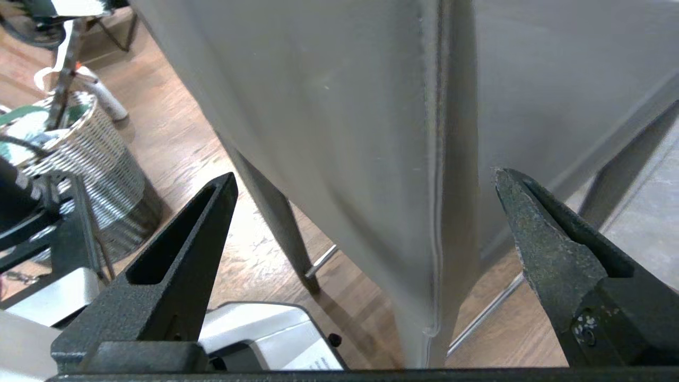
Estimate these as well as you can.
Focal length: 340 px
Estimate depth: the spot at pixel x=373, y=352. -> 28.3 in
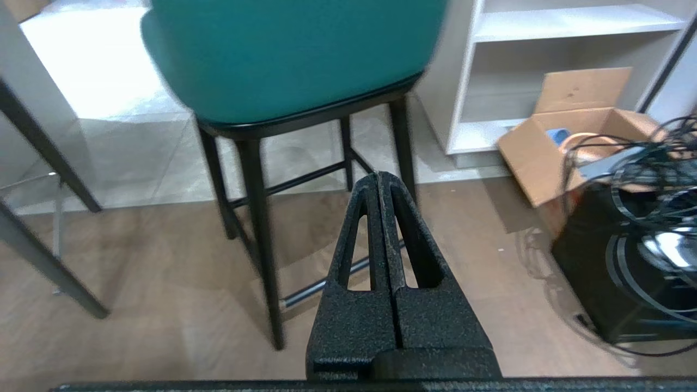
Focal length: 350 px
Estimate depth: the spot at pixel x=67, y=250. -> 39.1 in
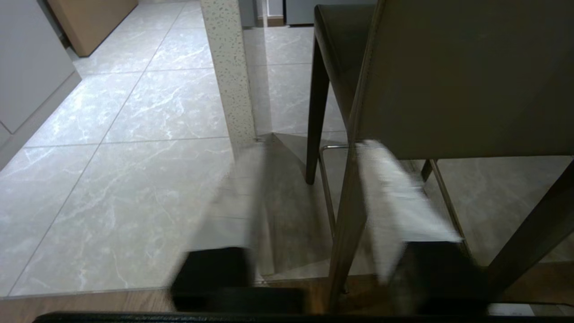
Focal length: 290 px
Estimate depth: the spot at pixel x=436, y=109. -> 11.1 in
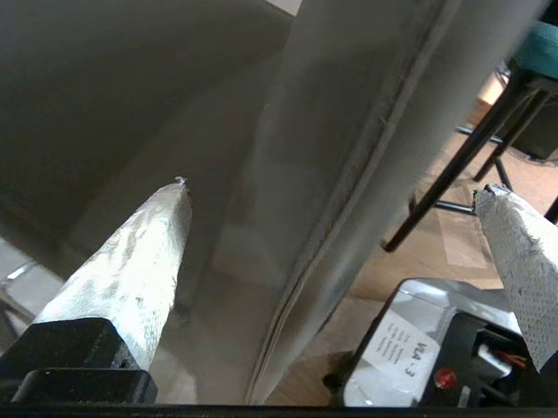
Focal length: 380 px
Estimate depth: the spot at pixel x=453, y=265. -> 40.5 in
